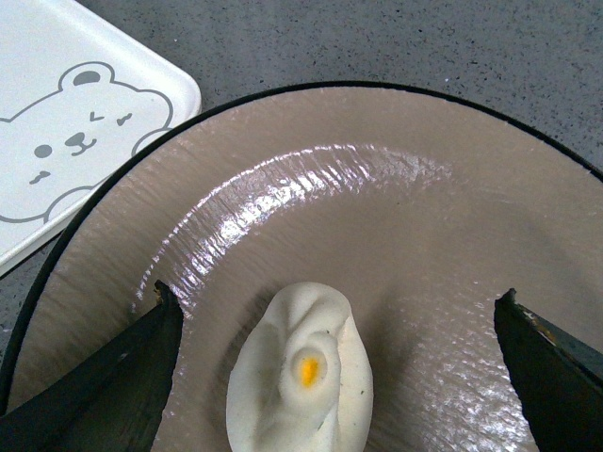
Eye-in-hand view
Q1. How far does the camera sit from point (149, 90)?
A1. 24.3 cm

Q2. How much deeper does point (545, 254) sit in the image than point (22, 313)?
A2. 3.1 cm

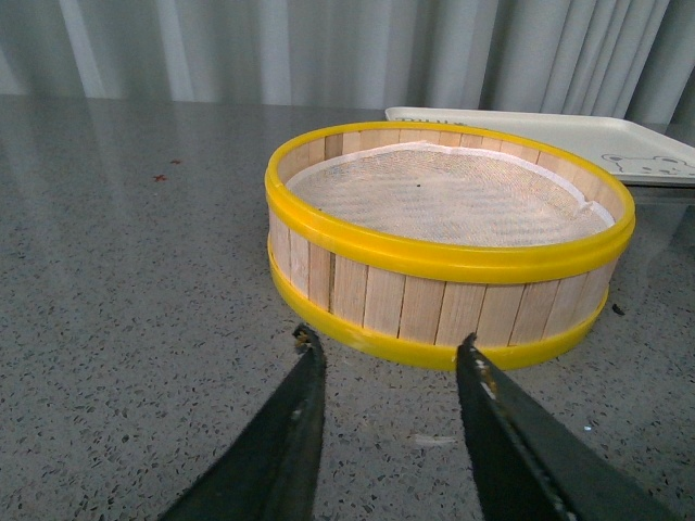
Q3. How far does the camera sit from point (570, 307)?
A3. 20.7 cm

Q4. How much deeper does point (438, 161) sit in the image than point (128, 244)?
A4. 6.5 cm

